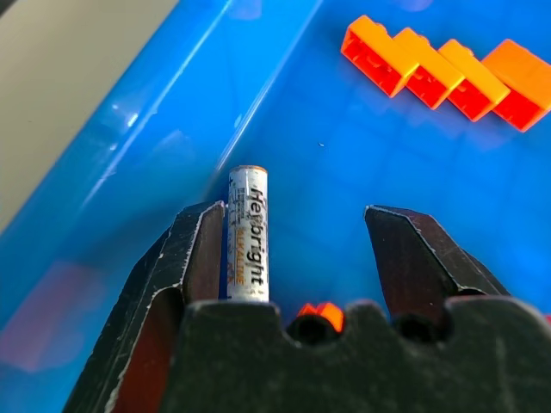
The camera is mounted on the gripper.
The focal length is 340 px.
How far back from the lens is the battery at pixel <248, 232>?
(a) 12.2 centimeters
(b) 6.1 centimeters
a
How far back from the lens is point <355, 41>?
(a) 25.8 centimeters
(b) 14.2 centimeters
b
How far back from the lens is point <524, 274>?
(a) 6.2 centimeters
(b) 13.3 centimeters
b
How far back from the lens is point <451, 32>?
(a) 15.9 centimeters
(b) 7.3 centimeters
a
